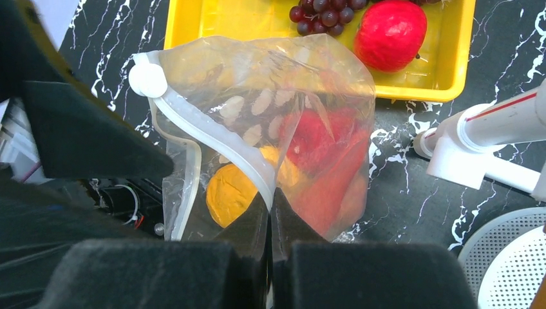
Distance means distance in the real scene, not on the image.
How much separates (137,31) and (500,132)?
20.33 inches

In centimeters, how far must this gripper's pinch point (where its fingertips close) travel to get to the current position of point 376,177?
26.1

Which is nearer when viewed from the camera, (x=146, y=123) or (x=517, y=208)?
(x=517, y=208)

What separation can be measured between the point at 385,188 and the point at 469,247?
0.389 feet

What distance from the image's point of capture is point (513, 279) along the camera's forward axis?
27.2 cm

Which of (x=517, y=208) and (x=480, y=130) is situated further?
(x=517, y=208)

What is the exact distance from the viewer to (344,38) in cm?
37.7

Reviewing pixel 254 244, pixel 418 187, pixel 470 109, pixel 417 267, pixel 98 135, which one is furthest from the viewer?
pixel 418 187

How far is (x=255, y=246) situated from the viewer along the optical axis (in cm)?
7.4

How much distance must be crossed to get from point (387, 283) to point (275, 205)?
0.278 ft

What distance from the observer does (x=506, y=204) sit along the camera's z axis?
0.332 m

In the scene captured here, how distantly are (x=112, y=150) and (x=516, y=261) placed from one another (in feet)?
1.215

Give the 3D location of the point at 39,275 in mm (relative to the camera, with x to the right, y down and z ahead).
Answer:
(-90, 45, 107)

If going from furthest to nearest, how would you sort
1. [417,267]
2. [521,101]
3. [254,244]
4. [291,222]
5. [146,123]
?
[146,123] > [521,101] > [291,222] > [254,244] > [417,267]

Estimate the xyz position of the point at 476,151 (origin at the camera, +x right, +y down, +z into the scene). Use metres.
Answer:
(0.140, -0.004, 0.191)

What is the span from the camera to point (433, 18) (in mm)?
352

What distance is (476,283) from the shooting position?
328 millimetres

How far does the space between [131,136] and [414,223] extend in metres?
0.342

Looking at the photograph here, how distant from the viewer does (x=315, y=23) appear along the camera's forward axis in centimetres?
36.6

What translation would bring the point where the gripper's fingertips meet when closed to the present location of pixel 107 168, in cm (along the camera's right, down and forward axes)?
(-10.3, -1.2, 2.5)

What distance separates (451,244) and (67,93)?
41.4cm

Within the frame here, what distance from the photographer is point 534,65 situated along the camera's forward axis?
328 mm

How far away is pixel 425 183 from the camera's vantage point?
0.355 metres

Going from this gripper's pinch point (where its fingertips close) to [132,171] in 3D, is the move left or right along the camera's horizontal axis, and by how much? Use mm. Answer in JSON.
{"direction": "left", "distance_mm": 89}

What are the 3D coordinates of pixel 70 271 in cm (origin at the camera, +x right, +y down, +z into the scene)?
(-2.4, 1.3, 3.2)

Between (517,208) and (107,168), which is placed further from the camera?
(517,208)

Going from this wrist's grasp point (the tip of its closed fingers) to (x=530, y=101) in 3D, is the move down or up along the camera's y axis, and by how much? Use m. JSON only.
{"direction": "up", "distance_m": 0.043}
